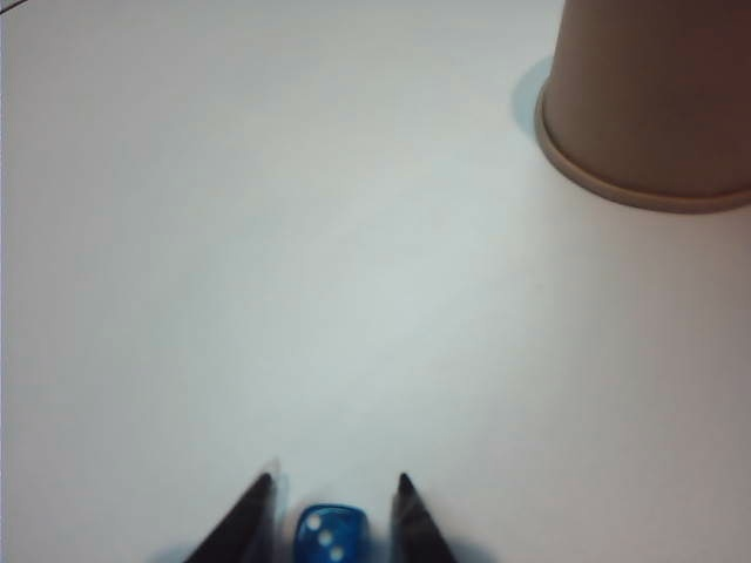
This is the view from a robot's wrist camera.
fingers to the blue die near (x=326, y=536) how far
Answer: 9 mm.
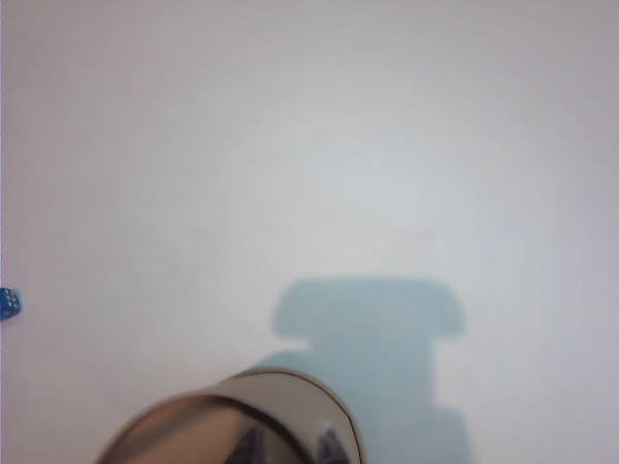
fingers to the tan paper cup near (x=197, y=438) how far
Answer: 24 mm.
